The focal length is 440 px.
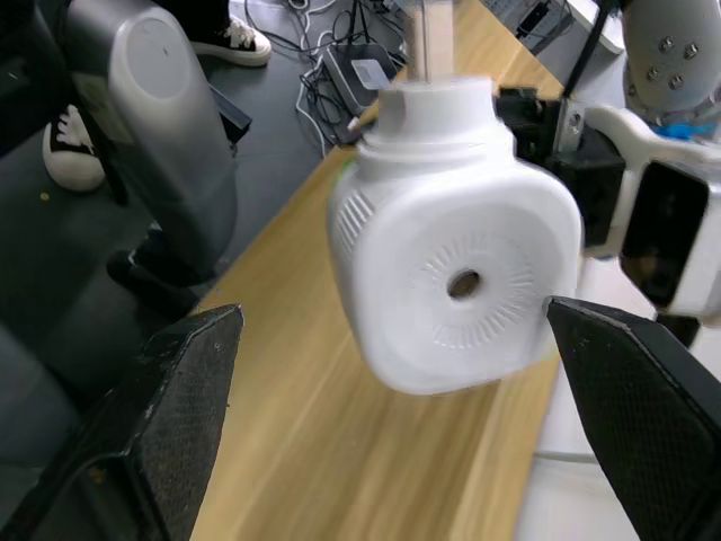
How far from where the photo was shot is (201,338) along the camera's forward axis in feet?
0.263

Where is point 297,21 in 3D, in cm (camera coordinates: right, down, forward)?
(-18.0, -71.1, 127.4)

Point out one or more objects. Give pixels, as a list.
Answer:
- floor (47, 242)

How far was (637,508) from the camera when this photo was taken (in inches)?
2.80

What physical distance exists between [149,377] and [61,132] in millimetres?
926

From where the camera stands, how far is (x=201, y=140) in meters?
0.398

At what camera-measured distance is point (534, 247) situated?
102 mm

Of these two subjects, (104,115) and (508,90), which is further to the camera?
(104,115)

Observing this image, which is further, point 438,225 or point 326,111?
point 326,111

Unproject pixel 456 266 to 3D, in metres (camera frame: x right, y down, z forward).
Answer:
(0.022, 0.000, 0.101)

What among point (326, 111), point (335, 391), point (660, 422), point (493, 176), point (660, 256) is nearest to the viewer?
point (660, 422)

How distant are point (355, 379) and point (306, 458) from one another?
0.063 meters

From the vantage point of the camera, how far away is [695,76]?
0.200m

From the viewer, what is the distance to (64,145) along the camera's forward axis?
79.4cm

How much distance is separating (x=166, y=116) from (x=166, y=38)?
57 millimetres

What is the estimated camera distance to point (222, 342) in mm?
92

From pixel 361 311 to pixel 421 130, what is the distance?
42 millimetres

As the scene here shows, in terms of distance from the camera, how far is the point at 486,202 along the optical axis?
93mm
